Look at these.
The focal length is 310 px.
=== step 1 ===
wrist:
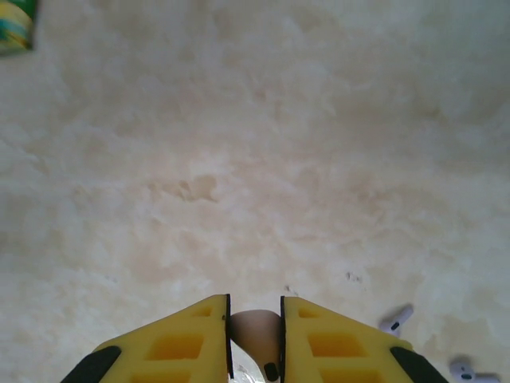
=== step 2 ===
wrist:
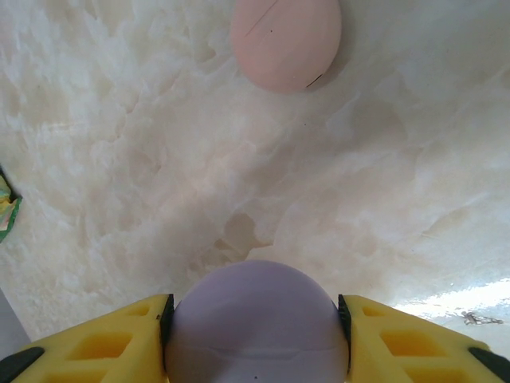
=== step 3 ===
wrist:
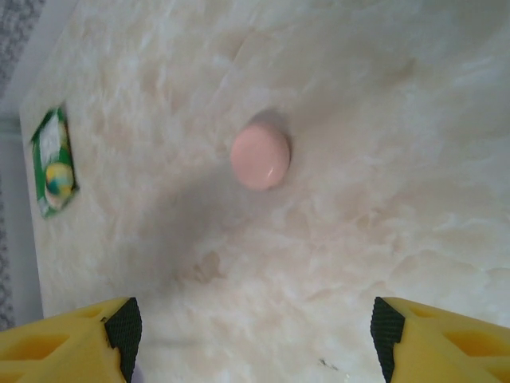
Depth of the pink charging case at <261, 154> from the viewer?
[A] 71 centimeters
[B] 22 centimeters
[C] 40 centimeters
[B]
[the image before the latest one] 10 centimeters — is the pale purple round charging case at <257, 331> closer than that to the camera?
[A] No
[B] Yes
[B]
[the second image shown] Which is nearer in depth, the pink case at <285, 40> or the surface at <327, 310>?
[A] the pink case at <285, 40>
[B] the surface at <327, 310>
[B]
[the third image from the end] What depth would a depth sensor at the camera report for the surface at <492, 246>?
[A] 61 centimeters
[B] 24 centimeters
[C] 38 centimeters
[B]
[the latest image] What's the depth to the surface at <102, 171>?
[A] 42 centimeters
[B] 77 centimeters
[A]
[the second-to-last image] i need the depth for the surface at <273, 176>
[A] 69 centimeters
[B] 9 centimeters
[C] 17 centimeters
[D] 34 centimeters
[C]
